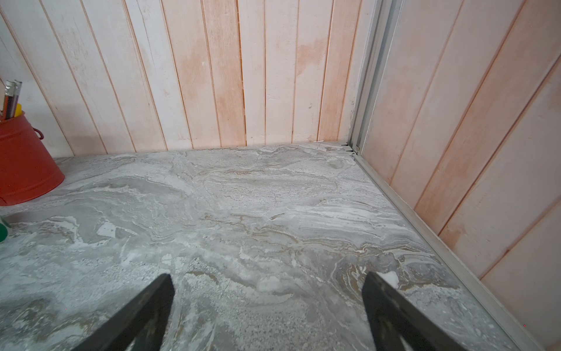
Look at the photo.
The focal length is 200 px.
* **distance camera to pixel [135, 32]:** 38.0 centimetres
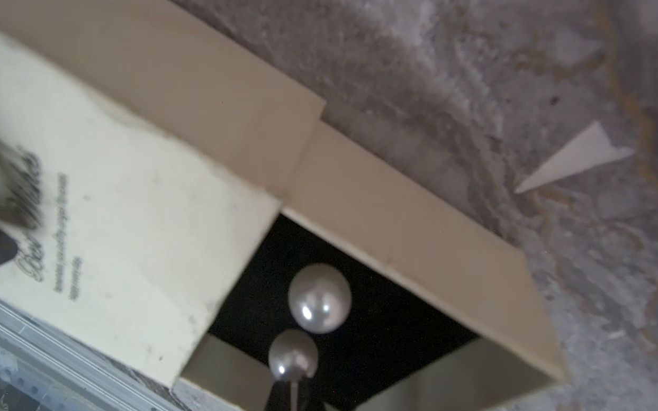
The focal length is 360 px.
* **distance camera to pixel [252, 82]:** 7.1 centimetres
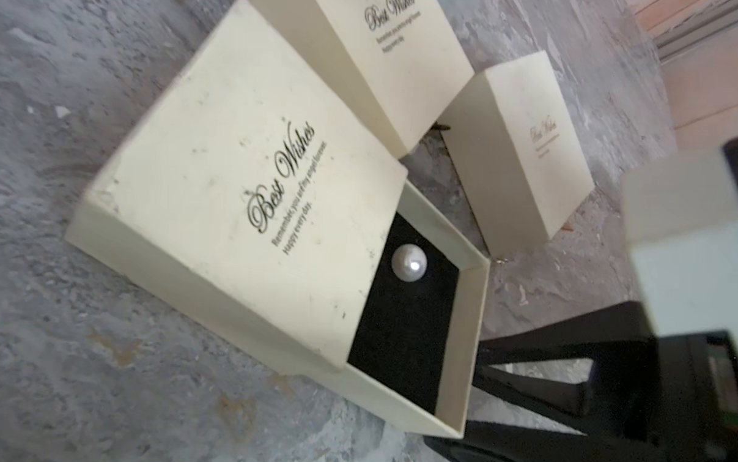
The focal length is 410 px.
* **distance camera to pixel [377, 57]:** 16.3 centimetres
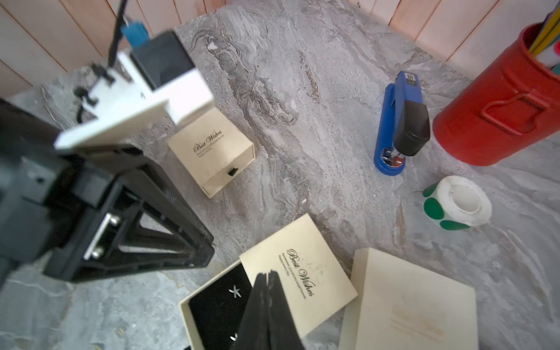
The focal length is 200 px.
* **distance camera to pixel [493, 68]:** 21.0 centimetres
